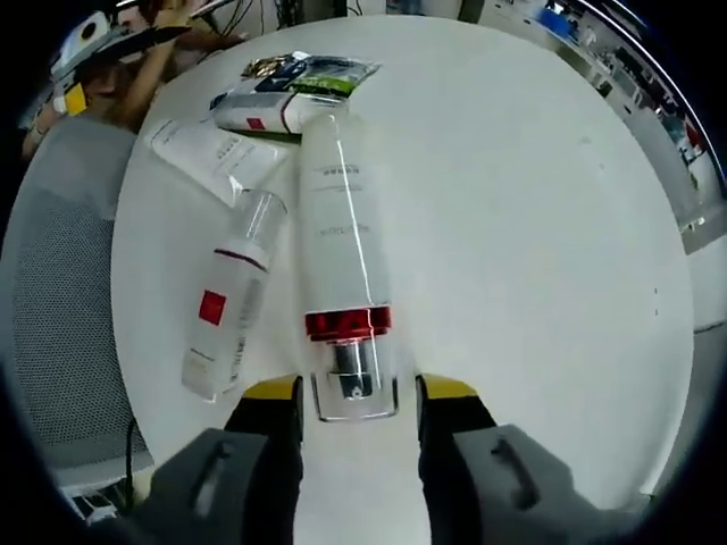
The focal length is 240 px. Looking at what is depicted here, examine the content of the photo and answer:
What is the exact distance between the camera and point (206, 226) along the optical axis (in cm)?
14.5

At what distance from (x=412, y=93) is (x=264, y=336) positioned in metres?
0.239

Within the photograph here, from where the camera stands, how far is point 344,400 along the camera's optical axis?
0.317ft

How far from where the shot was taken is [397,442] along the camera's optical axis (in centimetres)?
11.1

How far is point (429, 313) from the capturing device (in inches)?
5.11

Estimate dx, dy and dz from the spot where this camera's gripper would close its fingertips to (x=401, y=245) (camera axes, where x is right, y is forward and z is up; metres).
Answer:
(0.012, 0.012, 0.071)

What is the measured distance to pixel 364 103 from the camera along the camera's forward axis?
17.3 centimetres

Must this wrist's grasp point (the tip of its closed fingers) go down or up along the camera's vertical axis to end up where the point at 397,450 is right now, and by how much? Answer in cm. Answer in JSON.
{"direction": "down", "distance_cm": 4.8}

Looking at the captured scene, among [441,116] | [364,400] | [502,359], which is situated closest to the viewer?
[364,400]

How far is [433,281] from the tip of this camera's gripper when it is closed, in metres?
0.059

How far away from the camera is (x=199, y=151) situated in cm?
13.9

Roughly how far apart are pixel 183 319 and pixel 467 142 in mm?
254

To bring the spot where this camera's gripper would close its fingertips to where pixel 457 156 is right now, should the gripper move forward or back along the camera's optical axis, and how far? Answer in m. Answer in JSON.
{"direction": "forward", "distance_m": 0.030}

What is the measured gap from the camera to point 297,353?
12.4cm

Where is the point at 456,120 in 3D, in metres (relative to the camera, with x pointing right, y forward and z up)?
(0.084, 0.169, 0.134)

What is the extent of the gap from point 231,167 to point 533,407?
0.270 m

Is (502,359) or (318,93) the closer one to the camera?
(502,359)

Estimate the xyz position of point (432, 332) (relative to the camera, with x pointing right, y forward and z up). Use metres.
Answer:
(0.040, 0.127, -0.034)

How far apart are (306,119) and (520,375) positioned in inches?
8.87

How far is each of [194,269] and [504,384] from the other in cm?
21.8

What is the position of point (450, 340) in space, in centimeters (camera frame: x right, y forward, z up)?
(5.1, 12.6, -3.9)

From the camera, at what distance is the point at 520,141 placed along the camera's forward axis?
167 mm

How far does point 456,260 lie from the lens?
137mm

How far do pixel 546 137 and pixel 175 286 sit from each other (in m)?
0.376

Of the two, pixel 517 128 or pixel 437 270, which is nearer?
pixel 437 270

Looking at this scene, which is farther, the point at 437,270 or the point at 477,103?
the point at 477,103

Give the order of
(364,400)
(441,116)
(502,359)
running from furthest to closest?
(441,116), (502,359), (364,400)
